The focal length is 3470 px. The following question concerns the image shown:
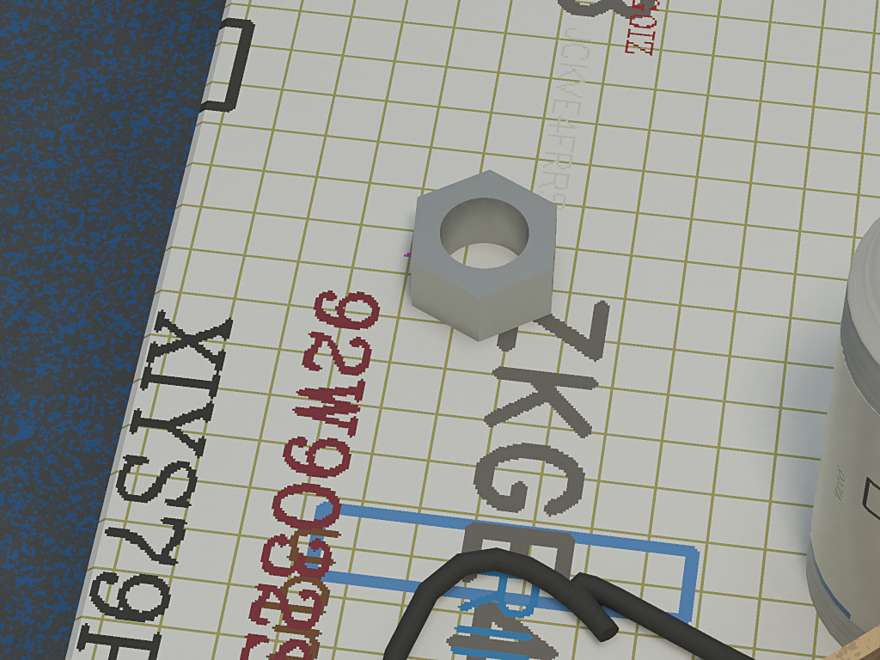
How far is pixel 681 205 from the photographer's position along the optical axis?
97.6cm

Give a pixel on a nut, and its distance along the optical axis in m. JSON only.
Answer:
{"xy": [490, 222], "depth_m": 0.961}

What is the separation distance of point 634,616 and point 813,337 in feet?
0.347

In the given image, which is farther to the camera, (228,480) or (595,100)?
(595,100)

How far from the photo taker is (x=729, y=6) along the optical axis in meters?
1.020

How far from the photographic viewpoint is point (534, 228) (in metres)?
0.946

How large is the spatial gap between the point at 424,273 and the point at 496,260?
3.2 cm

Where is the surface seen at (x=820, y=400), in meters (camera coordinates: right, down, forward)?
(0.103, 0.019, 0.937)

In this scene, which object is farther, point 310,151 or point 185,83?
point 185,83

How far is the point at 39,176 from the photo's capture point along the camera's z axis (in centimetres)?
207.8

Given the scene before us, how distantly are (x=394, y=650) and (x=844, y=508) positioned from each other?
12.2 cm

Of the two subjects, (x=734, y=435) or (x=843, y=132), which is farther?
(x=843, y=132)

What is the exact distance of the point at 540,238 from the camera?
0.944 metres

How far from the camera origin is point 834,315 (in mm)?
953

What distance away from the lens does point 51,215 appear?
81.13 inches

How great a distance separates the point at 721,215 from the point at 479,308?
0.272 ft

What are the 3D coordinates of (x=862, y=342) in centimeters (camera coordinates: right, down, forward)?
(9.7, 0.3, 79.9)

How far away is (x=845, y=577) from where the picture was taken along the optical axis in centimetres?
86.8
